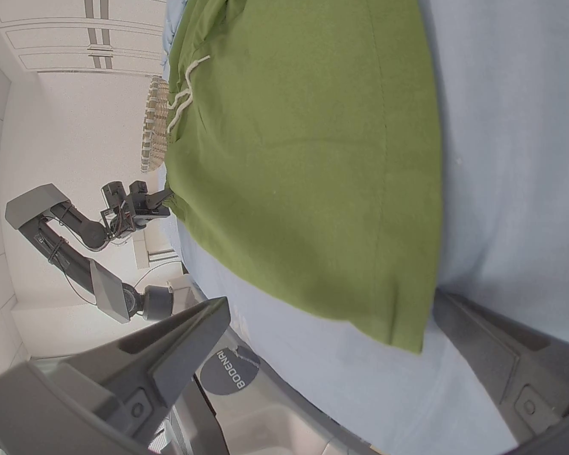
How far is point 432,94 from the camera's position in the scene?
5.5cm

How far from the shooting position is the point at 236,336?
1.031 ft

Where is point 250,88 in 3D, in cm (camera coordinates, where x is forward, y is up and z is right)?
(15.4, 10.7, -3.1)

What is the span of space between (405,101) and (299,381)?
207mm

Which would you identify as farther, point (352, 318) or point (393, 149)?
point (352, 318)

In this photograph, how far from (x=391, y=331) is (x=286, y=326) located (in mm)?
98

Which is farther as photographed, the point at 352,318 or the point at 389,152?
the point at 352,318

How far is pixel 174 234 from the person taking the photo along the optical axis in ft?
2.09

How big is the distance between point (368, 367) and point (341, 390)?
0.04m

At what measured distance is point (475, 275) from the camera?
0.06m

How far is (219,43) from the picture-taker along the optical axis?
19.3 centimetres

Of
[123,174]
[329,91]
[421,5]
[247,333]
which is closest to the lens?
[421,5]

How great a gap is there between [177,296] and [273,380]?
350 millimetres

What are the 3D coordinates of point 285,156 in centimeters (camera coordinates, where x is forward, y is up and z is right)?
(13.0, 4.3, 0.0)

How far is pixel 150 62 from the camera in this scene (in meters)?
1.62

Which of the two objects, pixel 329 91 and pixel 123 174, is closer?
pixel 329 91

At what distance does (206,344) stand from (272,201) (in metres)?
0.09

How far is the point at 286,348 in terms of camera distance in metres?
0.17

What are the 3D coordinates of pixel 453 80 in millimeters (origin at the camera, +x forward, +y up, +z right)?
(49, 48, 55)

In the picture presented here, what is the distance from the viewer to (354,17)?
0.229 ft

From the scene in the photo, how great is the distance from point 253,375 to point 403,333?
221mm

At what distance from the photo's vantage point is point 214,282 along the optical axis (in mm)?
312

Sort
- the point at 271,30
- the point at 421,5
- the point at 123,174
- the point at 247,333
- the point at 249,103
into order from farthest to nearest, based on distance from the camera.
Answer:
the point at 123,174, the point at 247,333, the point at 249,103, the point at 271,30, the point at 421,5
